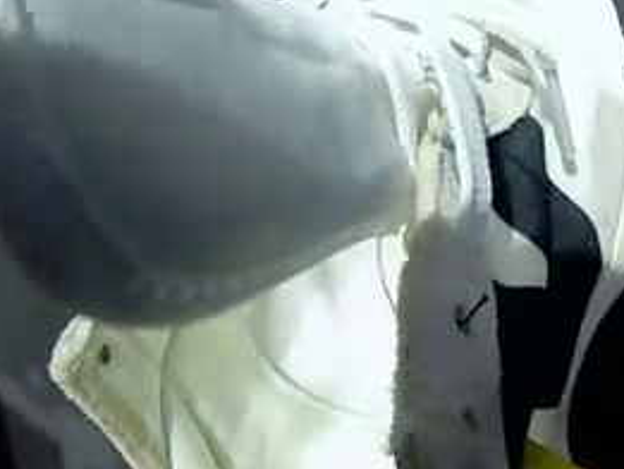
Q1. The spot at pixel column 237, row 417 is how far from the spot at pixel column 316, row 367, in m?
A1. About 0.041 meters.

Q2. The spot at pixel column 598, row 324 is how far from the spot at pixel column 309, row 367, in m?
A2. About 0.102 meters.

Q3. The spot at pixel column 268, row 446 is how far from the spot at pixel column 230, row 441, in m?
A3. About 0.017 meters.

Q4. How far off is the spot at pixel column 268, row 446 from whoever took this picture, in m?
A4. The spot at pixel column 268, row 446 sits about 0.180 meters away.

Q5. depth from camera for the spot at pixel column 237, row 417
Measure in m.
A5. 0.186 meters from the camera.

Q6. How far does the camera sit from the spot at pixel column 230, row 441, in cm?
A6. Somewhere near 18.6 centimeters.

